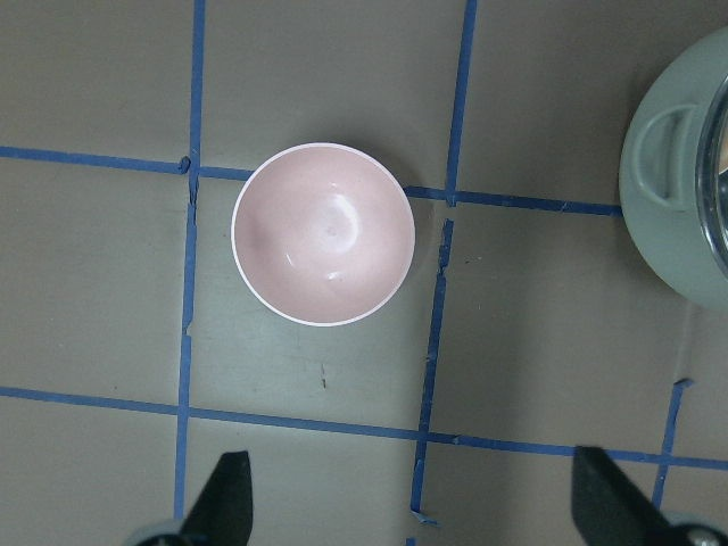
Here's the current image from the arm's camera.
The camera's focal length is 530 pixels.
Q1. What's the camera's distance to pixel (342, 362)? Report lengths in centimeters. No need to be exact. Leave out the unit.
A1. 51

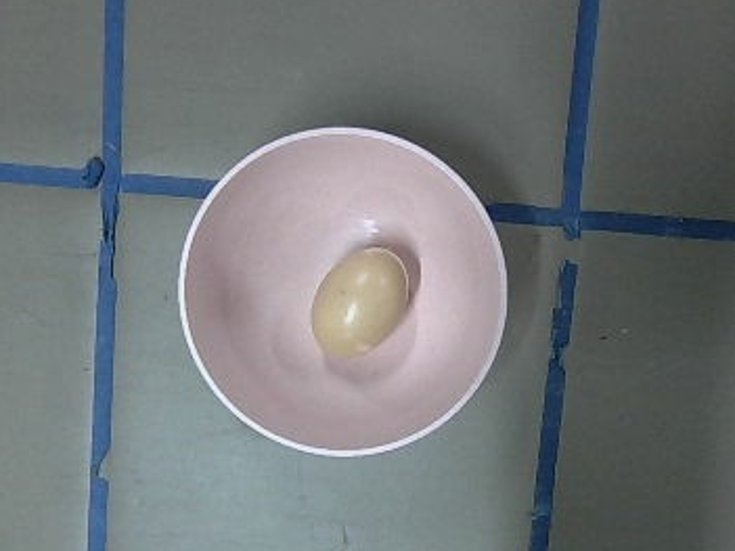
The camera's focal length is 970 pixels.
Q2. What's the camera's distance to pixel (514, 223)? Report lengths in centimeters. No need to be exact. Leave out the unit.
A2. 50

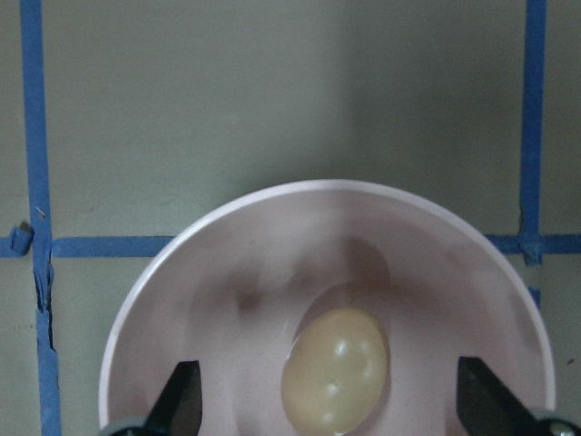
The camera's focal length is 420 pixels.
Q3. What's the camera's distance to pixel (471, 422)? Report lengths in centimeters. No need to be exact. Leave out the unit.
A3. 13

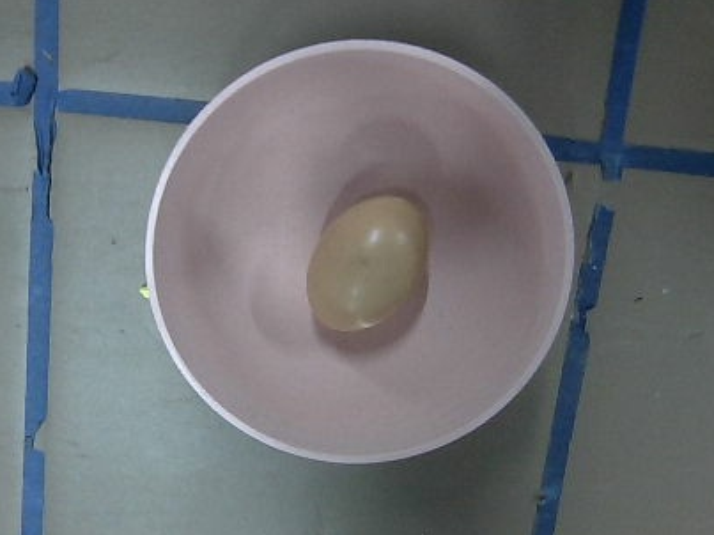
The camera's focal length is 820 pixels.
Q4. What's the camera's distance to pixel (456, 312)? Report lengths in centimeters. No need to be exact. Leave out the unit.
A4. 34

